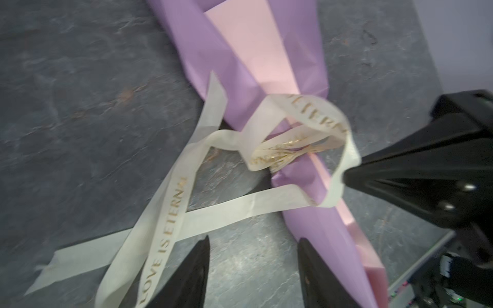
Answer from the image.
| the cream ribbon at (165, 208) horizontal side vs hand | left |
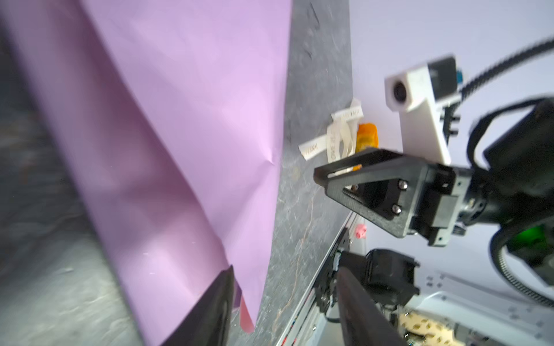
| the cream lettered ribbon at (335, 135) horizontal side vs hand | right |
